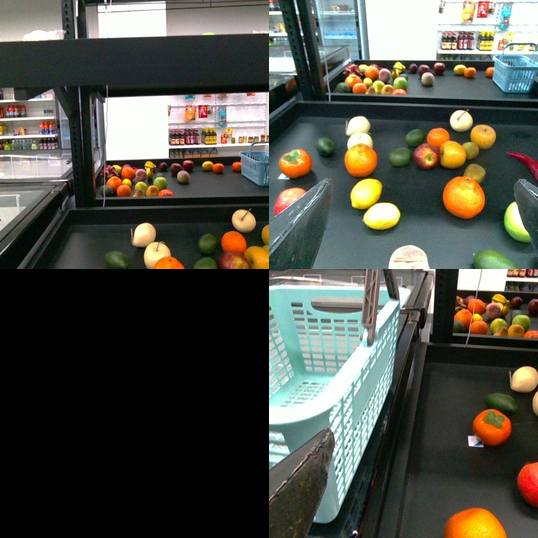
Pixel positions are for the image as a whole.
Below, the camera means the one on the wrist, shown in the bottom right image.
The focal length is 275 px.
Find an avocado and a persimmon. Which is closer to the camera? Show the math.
Avocado: pixel (500, 402), depth ≈ 71.7 cm
Persimmon: pixel (493, 427), depth ≈ 61.3 cm
Depths: 61.3 < 71.7
Answer: persimmon
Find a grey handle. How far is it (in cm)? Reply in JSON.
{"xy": [373, 276], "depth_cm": 25.5}
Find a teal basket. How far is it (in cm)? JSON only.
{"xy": [288, 372], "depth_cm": 51.8}
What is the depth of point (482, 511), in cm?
43.7
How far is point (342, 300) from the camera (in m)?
0.489
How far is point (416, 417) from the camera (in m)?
0.639
